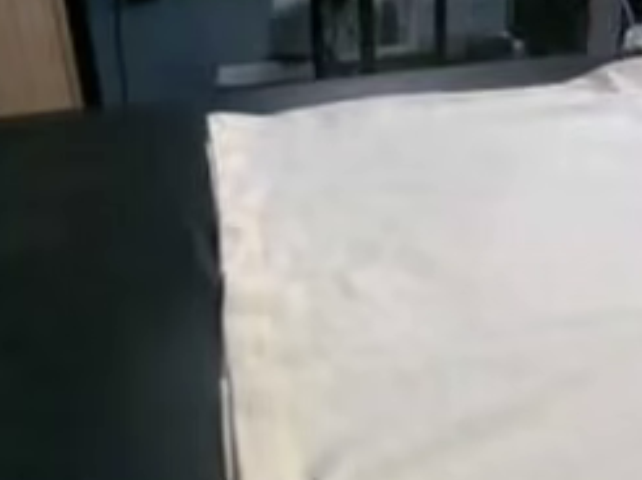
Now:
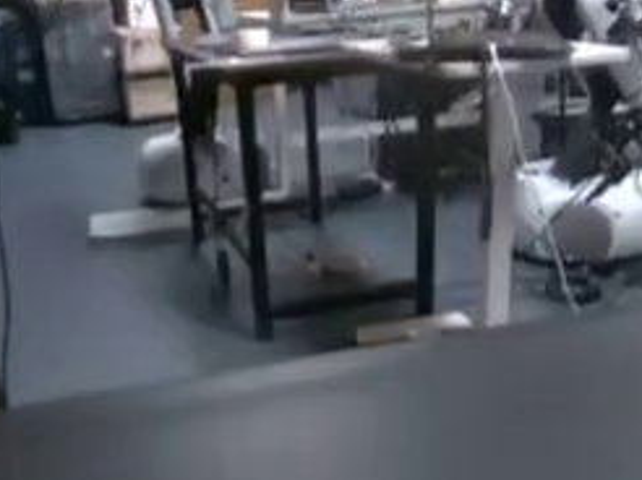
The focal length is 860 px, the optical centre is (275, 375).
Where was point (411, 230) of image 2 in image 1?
hidden
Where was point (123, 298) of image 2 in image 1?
hidden
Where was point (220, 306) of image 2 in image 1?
hidden
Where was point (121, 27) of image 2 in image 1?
out of view
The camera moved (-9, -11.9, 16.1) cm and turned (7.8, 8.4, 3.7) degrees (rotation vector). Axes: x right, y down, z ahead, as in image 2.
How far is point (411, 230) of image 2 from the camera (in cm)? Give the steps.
Match in image 1: hidden, so can't triangulate
Estimated depth ~ 329.7 cm
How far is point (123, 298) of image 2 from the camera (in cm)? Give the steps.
Match in image 1: hidden, so can't triangulate
Estimated depth ~ 285.7 cm
